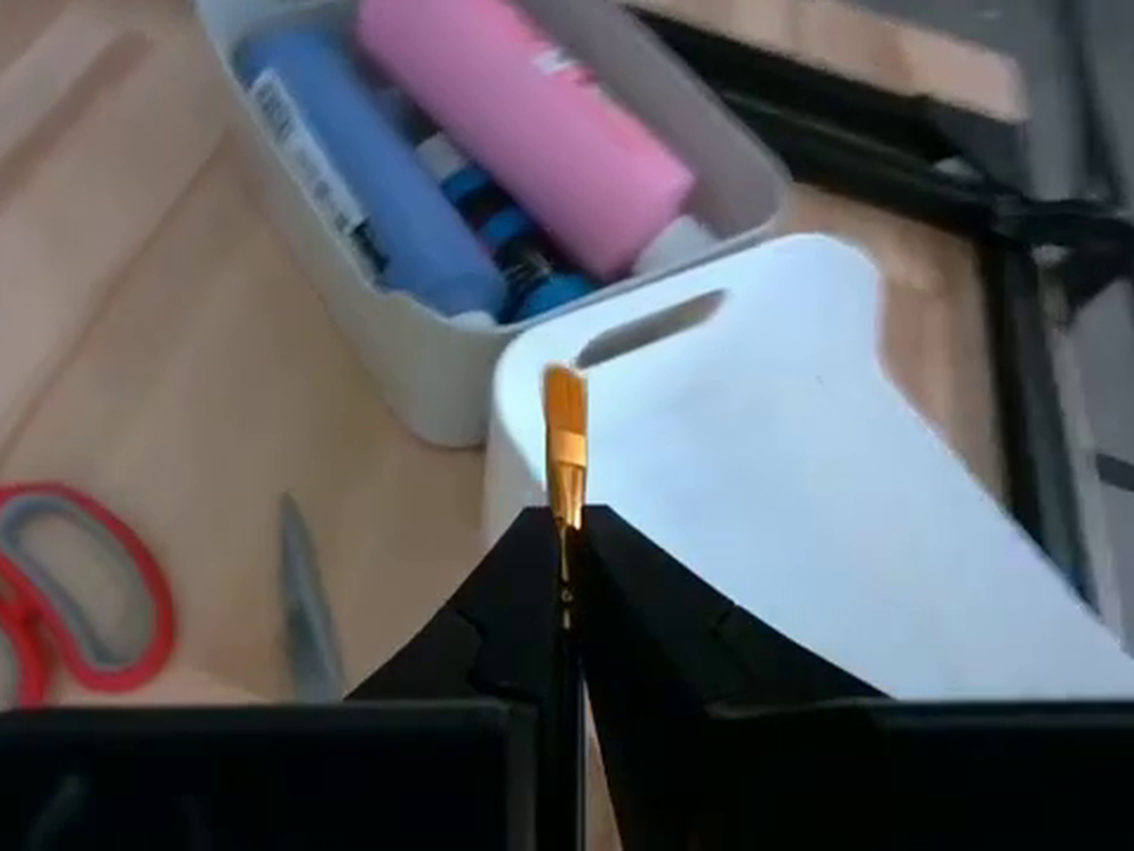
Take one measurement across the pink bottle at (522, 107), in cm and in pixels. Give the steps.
Real span ≈ 4.7 cm
Endpoints: (473, 157), (569, 60)
Span in the image = √((569 − 473)² + (157 − 60)²) = 136 px
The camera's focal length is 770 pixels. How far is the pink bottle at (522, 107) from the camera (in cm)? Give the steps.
Distance from the camera = focal length × real span ÷ span in the image = 770 × 4.7 ÷ 136 = 26.6 cm
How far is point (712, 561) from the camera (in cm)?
26.2
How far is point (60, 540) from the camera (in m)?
0.228
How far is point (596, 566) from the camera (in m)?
0.089
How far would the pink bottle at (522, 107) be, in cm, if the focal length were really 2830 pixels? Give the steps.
Distance from the camera = focal length × real span ÷ span in the image = 2830 × 4.7 ÷ 136 = 97.8 cm
